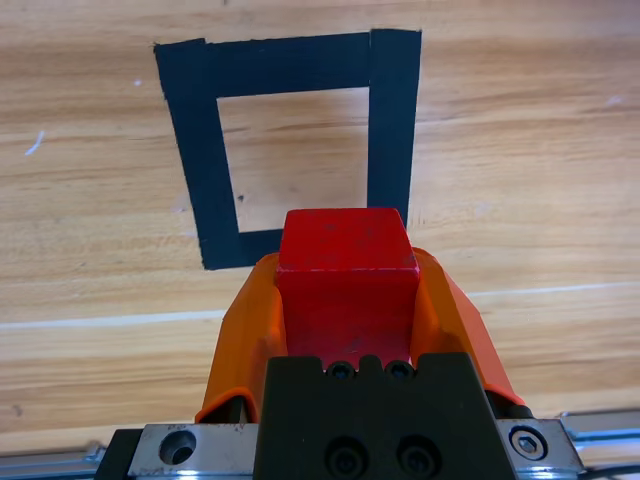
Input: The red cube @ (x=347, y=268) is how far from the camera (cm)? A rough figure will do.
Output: ~11cm
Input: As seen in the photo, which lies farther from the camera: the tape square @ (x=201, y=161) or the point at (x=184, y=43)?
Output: the tape square @ (x=201, y=161)
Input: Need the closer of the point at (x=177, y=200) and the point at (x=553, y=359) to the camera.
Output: the point at (x=177, y=200)
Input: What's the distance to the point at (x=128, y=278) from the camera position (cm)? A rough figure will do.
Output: ~20cm
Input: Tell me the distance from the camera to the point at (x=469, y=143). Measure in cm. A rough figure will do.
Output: ~17cm
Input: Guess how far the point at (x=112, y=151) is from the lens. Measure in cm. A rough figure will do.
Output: ~17cm
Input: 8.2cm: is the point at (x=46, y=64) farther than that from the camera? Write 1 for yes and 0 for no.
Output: 1
